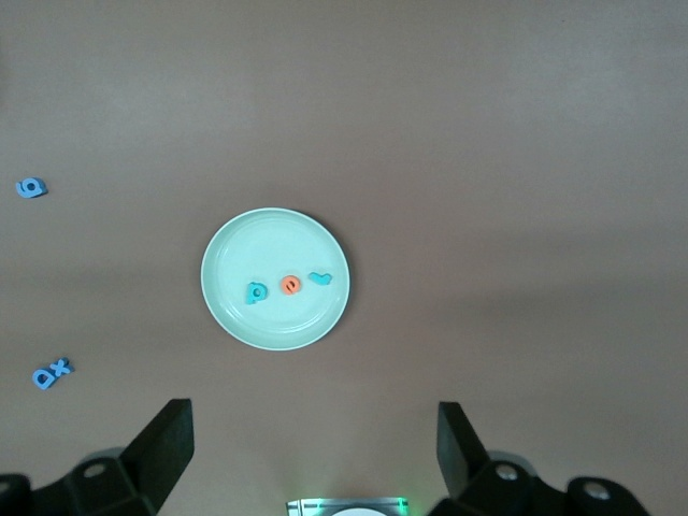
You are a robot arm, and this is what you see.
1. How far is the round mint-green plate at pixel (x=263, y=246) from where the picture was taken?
561 mm.
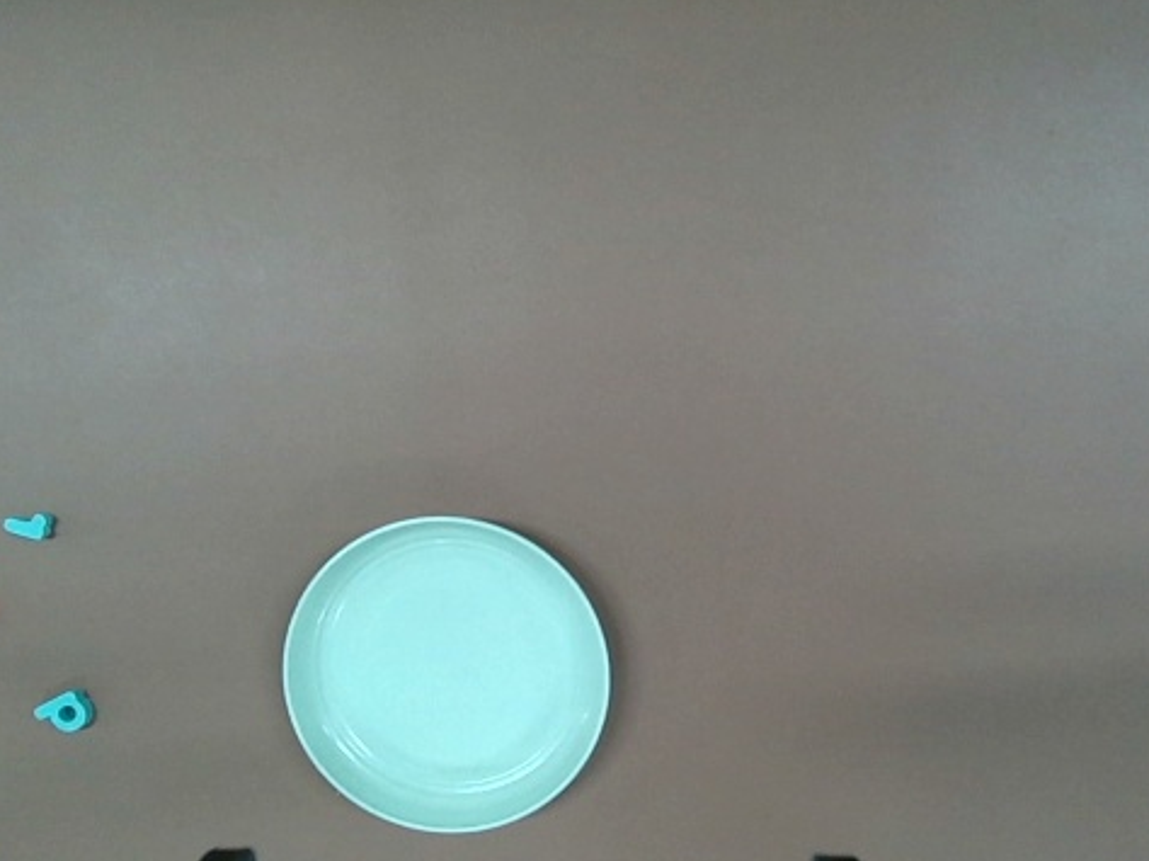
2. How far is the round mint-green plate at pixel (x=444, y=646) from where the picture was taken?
583 mm.
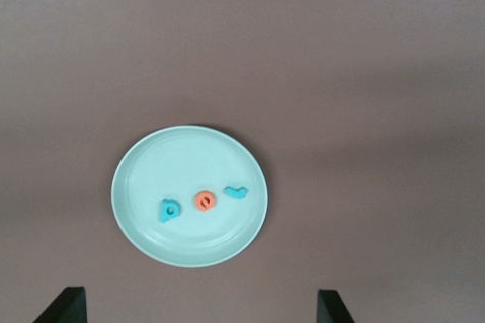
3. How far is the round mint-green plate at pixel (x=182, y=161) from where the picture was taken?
502 mm.
